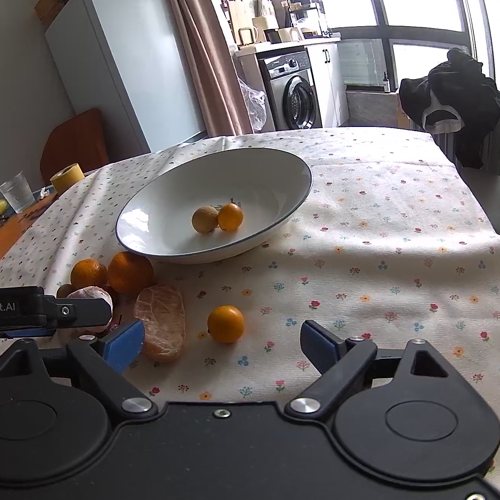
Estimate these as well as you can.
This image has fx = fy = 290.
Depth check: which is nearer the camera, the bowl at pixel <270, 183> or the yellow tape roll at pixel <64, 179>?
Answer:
Going with the bowl.
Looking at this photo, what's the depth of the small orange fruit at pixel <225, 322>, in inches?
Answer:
7.1 in from the camera.
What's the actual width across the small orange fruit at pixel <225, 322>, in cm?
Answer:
2.4 cm wide.
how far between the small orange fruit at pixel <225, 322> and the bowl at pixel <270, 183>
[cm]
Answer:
That's roughly 19.0 cm.
